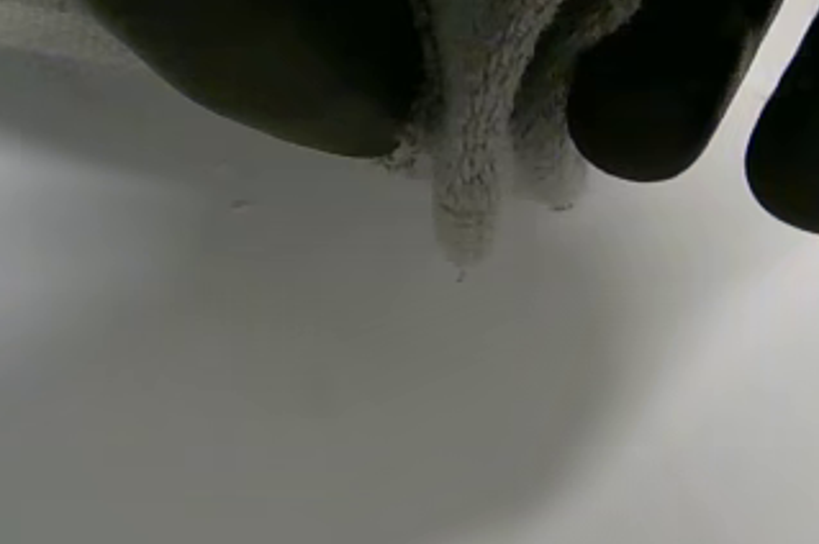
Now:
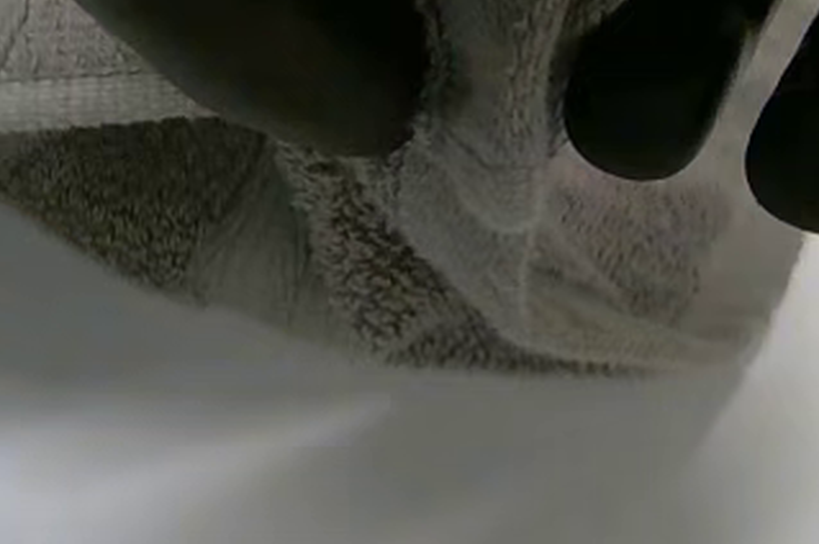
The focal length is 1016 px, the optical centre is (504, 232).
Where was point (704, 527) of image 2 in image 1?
[448, 433]
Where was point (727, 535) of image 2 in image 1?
[475, 446]
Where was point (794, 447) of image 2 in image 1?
[584, 350]
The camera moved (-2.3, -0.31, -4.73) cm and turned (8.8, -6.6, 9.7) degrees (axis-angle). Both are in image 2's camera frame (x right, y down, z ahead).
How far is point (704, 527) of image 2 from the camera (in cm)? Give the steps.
Same point in image 1: (448, 433)
Lens distortion: small
With the camera's turn undone = (448, 433) rotated by (-8.8, 6.6, -9.7) degrees = (615, 599)
Shift in x = 615 - 704 = -89 px
Pixels from centre = 615 - 504 = 111 px
Depth = (focal length × move right - pixels from centre × move ahead) / shift = (1016 × (-2.3) - 111 × (-4.73)) / (-89) = (-2336.8 - (-525.03)) / (-89) = -1811.77 / (-89) = 20.4 cm
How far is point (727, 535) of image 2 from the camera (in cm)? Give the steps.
Same point in image 1: (475, 446)
Lens distortion: small
With the camera's turn undone = (475, 446) rotated by (-8.8, 6.6, -9.7) degrees = (645, 609)
Shift in x = 645 - 727 = -82 px
Pixels from centre = 645 - 504 = 141 px
Depth = (focal length × move right - pixels from centre × move ahead) / shift = (1016 × (-2.3) - 141 × (-4.73)) / (-82) = (-2336.8 - (-666.93)) / (-82) = -1669.87 / (-82) = 20.4 cm
